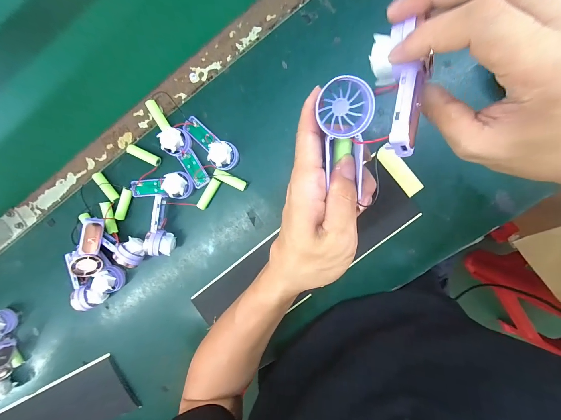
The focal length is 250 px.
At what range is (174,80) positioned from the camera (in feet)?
1.21

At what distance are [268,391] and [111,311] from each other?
32.5 cm

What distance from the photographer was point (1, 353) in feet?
1.44

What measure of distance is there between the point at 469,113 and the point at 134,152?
0.41m

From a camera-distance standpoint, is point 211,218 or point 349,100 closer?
point 349,100

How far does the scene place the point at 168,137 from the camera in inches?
13.82

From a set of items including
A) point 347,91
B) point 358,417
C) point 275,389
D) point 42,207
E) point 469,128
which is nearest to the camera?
point 469,128

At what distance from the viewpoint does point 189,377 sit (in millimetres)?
318

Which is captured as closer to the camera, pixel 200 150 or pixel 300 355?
pixel 300 355

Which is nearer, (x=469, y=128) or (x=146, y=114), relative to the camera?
(x=469, y=128)

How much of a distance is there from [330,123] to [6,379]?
72.1 centimetres

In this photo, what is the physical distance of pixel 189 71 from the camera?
1.213ft

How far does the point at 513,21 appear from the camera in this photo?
0.365 feet

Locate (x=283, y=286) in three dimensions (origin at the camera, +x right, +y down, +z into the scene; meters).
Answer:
(0.003, 0.065, 0.216)

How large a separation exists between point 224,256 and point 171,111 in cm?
23.5

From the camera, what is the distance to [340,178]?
19.2cm

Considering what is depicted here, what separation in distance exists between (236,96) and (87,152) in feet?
0.85

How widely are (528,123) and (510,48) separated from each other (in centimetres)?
4.4

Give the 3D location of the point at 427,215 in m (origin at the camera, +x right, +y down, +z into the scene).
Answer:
(0.201, 0.008, 0.348)

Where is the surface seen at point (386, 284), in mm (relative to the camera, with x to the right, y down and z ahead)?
(152, 107, 365)

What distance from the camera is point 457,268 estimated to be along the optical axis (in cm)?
105.0

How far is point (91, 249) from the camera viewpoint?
386 mm

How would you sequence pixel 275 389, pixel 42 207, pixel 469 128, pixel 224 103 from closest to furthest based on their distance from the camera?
pixel 469 128 → pixel 275 389 → pixel 224 103 → pixel 42 207
